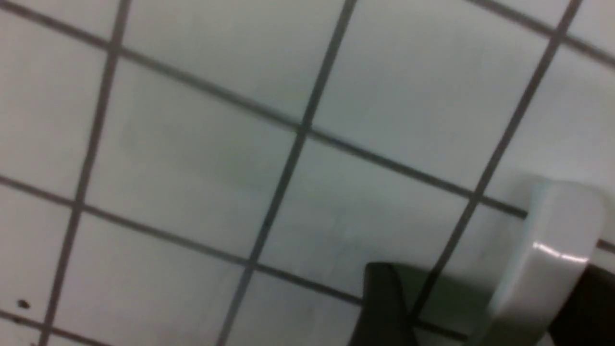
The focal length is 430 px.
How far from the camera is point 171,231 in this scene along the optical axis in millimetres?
115

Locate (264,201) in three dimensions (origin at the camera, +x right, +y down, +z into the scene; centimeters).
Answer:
(-1.3, 0.5, 11.3)

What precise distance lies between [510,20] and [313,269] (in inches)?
3.09

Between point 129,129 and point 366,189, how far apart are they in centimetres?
6.1

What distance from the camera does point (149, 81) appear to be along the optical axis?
105 millimetres

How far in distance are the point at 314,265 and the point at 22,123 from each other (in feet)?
0.266

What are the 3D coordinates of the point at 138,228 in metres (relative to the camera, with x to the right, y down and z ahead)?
(-0.047, 0.012, 0.115)

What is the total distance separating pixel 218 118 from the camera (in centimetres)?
10.7

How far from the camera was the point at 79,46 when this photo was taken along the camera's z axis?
0.102 m

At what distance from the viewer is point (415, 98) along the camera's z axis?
0.350ft

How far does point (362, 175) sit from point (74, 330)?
9.1cm

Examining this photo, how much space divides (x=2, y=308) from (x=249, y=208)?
0.075 m

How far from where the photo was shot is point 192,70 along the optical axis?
10.4 centimetres

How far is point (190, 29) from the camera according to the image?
0.102 m

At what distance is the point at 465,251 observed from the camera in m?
0.117

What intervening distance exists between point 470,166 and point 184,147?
0.238ft

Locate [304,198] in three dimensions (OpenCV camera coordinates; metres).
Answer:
(-0.003, 0.004, 0.113)

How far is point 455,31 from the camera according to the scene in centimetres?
10.3
